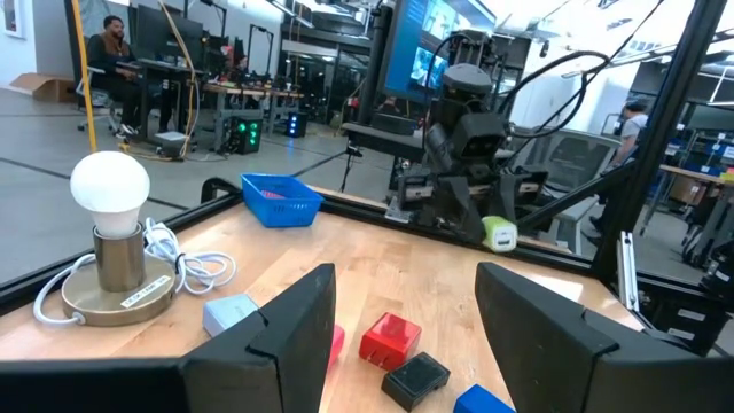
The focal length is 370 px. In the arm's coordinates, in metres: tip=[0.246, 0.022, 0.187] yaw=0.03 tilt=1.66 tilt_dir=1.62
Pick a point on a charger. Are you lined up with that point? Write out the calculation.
Charger: at (499, 236)
Spot straight below the gripper: below the picture
Error right in the picture ≈ 0.132 m
Error up in the picture ≈ 0.259 m
Picture right, in the arm's axes = (cos(yaw), sin(yaw)) = (cos(0.03), sin(0.03)) = (1.000, 0.030)
Picture up, in the arm's axes = (-sin(yaw), cos(yaw)) = (-0.030, 1.000)
Move = error right × picture right + error up × picture up = 0.132 × (1.000, 0.030) + 0.259 × (-0.030, 1.000) = (0.124, 0.263) m
Goal = tip + move = (0.246, 0.022) + (0.124, 0.263) = (0.370, 0.285) m
Distance to move = √(0.124² + 0.263²) = 0.291 m
Lined up (within 0.02 m)? 0.291 ≥ 0.02, so no
